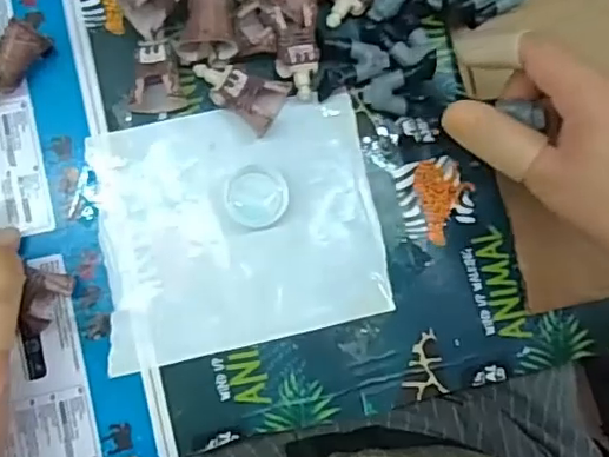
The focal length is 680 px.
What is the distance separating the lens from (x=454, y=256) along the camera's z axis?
1.204 feet

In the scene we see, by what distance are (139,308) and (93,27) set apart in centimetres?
14.9

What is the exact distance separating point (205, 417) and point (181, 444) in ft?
0.06

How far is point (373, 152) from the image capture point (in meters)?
0.36

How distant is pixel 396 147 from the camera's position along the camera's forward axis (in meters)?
0.37

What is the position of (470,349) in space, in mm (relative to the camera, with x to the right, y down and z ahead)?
(85, 62, 362)

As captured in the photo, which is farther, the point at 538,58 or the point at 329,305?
the point at 329,305

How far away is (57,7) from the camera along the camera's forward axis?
13.48 inches

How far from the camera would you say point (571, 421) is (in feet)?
1.63

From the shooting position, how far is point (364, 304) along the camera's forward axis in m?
0.35

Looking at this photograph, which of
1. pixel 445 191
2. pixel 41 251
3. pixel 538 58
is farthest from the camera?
pixel 445 191

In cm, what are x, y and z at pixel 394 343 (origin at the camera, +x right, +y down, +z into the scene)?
(4.5, 5.9, 35.6)

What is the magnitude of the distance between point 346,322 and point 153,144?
0.14 meters

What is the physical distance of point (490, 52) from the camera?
1.068 ft

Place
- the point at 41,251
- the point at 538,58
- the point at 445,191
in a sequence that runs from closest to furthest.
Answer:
the point at 538,58
the point at 41,251
the point at 445,191

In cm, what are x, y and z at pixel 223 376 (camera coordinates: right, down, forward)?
(-4.1, 7.4, 34.4)

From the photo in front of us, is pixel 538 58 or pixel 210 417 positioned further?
pixel 210 417

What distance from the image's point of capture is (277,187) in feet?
1.14

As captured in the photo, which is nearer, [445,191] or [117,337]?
[117,337]

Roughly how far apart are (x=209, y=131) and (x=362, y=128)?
83 mm

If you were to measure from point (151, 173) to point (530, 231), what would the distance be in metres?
0.20

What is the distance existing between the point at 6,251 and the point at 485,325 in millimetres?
241

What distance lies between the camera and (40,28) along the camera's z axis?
34.1 centimetres
